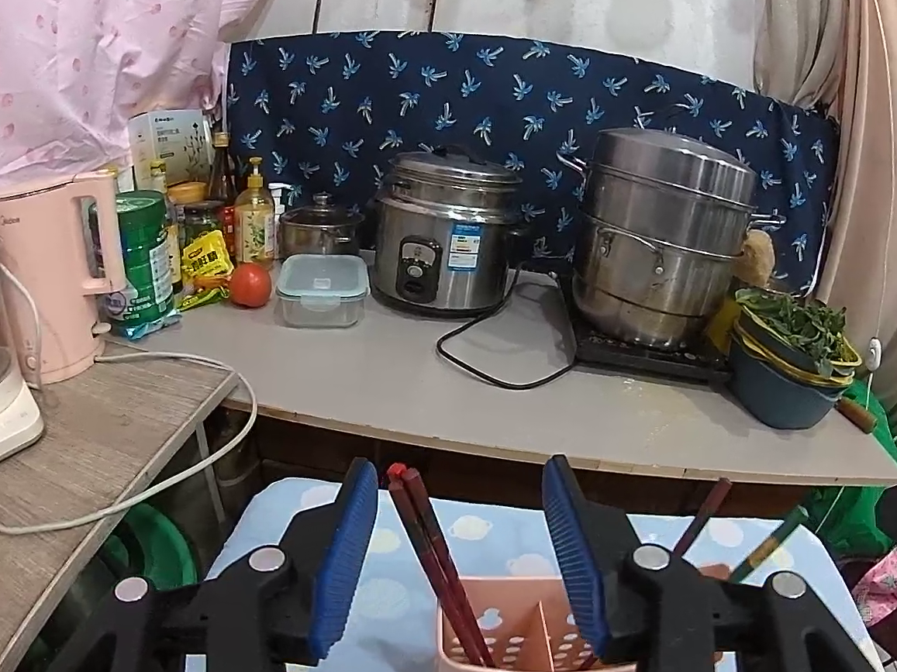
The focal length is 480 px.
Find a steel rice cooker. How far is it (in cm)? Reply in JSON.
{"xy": [450, 236], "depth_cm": 74.0}
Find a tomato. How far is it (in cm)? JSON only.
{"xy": [252, 282], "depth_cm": 74.9}
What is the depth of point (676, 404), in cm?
66.0
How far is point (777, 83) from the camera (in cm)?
84.0
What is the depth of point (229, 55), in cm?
88.1
